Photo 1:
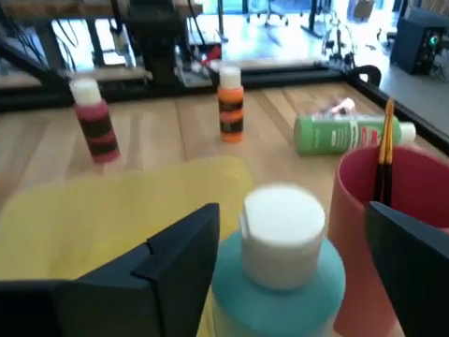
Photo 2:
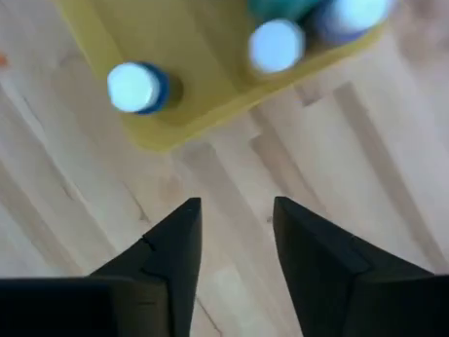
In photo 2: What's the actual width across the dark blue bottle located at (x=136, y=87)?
2.9 cm
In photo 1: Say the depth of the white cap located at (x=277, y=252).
8.5 cm
